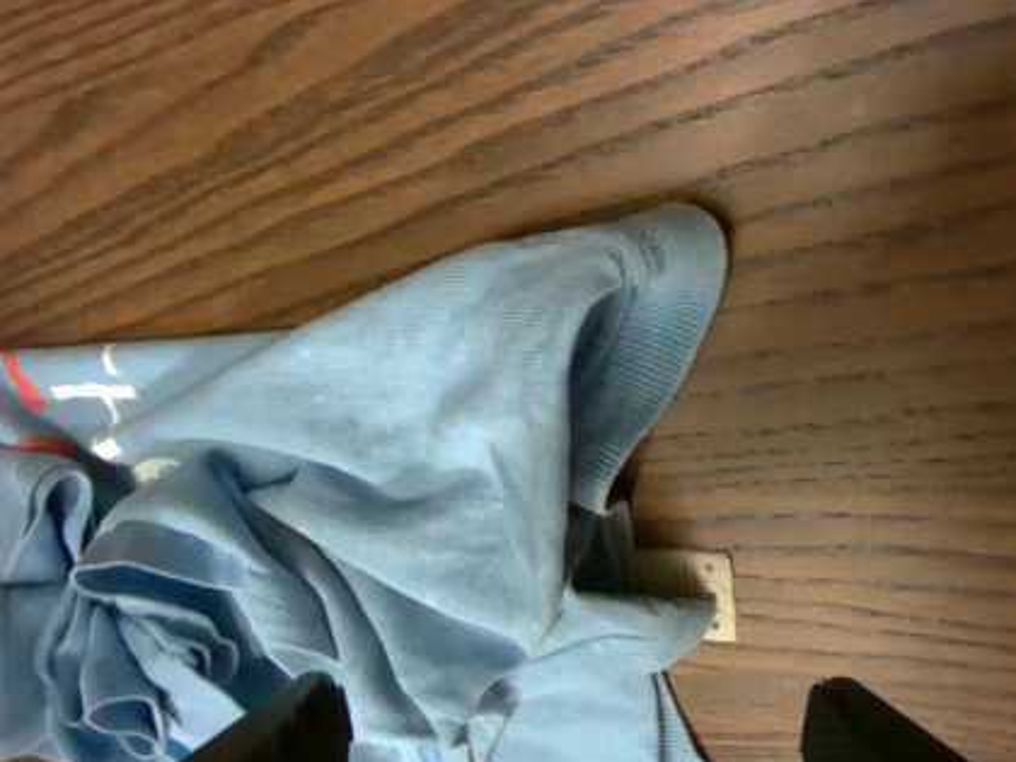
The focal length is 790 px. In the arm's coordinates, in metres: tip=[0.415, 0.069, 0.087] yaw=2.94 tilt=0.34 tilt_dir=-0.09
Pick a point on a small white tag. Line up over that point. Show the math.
Small white tag: at (680, 574)
Going straight down, the gripper lands at: (717, 411)
Error right in the picture: about -0.005 m
Error up in the picture: about -0.046 m
Picture right, in the arm's axes = (cos(yaw), sin(yaw)) = (cos(2.94), sin(2.94)) = (-0.980, 0.200)
Picture up, in the arm's axes = (-sin(yaw), cos(yaw)) = (-0.200, -0.980)
Move = error right * picture right + error up * picture up = -0.005 * (-0.980, 0.200) + (-0.046) * (-0.200, -0.980) = (0.014, 0.044) m
New position = tip + move = (0.415, 0.069) + (0.014, 0.044) = (0.429, 0.113) m
Distance to move = sqrt(0.014^2 + 0.044^2) = 0.046 m
Lined up before moving (within 0.02 m)? 0.046 >= 0.02, so no
